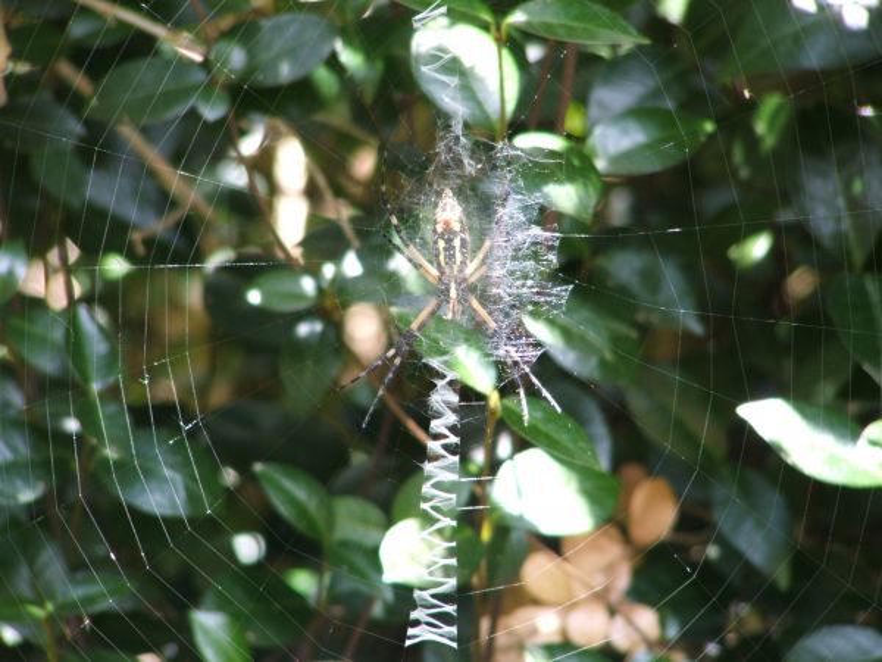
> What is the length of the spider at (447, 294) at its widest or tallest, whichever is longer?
6 centimetres
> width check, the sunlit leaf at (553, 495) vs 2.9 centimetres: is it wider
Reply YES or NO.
NO
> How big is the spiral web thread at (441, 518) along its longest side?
6 centimetres
